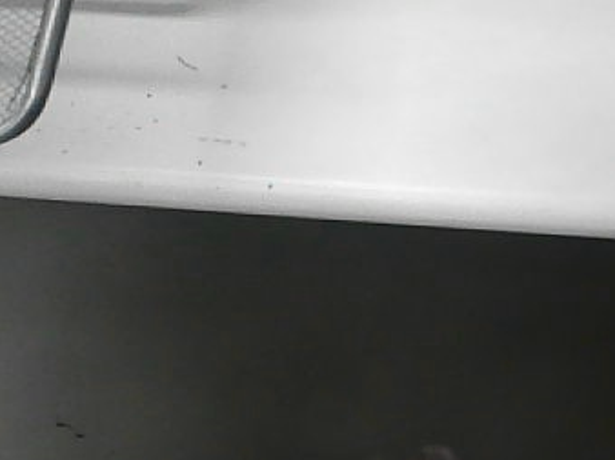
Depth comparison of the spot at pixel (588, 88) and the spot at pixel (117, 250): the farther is the spot at pixel (117, 250).
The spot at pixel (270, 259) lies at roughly 116.4 cm from the camera.
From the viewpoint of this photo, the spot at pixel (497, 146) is 37.0 cm away.
